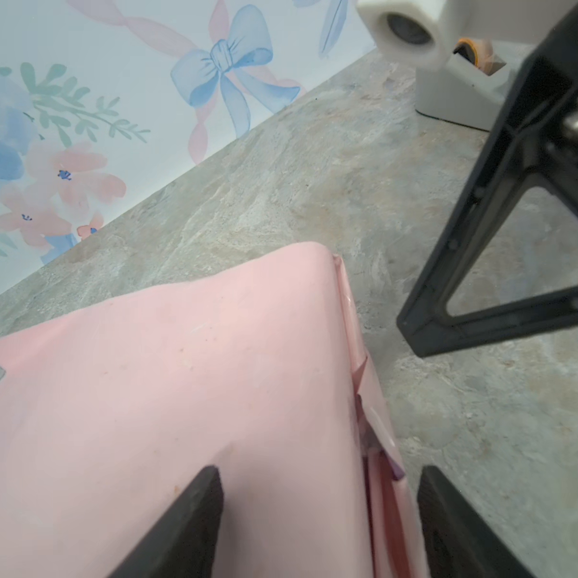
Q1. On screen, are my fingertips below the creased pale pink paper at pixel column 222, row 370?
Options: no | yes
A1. yes

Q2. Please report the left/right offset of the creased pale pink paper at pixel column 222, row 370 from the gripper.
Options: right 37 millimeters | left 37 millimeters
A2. left 37 millimeters

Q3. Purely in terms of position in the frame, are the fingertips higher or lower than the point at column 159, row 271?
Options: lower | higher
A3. lower

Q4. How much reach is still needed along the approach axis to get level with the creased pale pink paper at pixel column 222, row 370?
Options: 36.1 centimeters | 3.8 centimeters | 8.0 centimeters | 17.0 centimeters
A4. 3.8 centimeters

